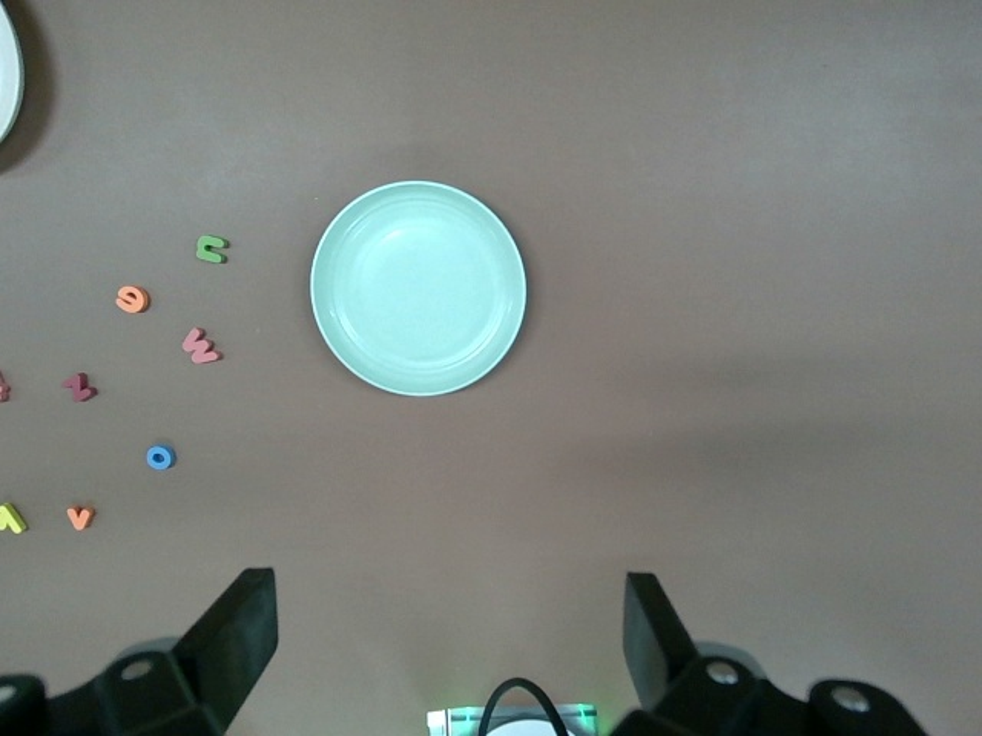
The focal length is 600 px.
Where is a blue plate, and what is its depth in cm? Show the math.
Location: (418, 275)
Edge pixels: (312, 288), (525, 288)
Size in pixels = 525 - 312 = 213 px
Actual size ≈ 19.7 cm
Distance = focal length * actual size / size in pixels = 600 * 19.7 / 213 = 55.5 cm
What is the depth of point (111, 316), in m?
0.58
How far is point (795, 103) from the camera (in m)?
0.54
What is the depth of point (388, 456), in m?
0.61
